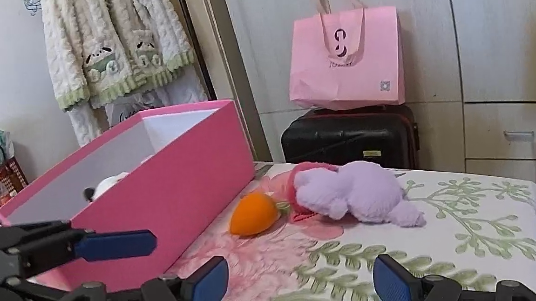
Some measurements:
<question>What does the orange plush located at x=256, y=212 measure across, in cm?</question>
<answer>5.3</answer>
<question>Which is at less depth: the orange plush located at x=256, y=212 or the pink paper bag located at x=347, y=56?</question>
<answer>orange plush</answer>
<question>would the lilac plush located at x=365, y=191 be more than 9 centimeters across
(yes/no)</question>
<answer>No</answer>
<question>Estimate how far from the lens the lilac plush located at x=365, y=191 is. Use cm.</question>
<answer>31.5</answer>
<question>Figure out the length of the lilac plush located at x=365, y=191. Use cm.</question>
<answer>10.5</answer>
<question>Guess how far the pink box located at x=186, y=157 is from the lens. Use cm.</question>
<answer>35.5</answer>
